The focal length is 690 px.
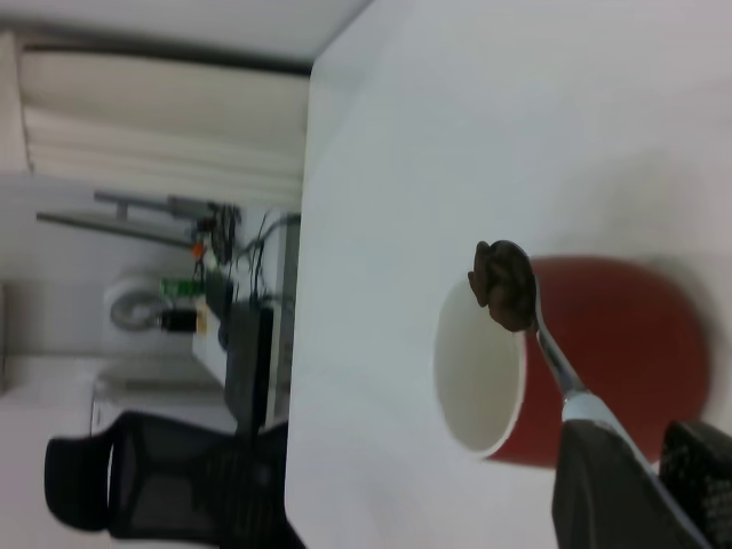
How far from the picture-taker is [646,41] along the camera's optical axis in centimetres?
32.1

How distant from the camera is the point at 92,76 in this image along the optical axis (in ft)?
2.632

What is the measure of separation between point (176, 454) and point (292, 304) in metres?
0.883

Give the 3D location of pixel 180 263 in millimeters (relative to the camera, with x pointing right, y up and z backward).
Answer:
(-674, 65, -2619)

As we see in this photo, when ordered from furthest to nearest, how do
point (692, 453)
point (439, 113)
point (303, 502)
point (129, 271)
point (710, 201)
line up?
point (129, 271) → point (303, 502) → point (439, 113) → point (710, 201) → point (692, 453)

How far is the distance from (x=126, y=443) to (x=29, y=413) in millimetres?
781

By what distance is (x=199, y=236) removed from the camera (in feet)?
7.034

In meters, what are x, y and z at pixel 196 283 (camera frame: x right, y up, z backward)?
(-0.573, -0.007, -2.444)

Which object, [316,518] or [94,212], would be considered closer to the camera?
[316,518]

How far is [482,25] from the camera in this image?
1.535 feet

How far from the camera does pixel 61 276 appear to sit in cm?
252.4

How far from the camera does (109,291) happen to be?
2.565 m

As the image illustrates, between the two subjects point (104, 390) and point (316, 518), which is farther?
point (104, 390)

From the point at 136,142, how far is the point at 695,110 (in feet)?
2.224

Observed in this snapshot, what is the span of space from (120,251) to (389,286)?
2.153 meters

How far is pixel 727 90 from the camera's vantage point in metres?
0.277

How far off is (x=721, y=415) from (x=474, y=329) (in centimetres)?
9.9

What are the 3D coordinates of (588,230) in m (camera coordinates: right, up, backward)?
(0.115, 0.025, -0.352)

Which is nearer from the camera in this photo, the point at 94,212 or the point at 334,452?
the point at 334,452

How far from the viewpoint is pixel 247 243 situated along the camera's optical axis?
5.300 ft

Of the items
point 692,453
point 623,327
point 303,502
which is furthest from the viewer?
point 303,502

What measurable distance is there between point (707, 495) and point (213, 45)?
0.821 m

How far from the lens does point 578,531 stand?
0.358 ft
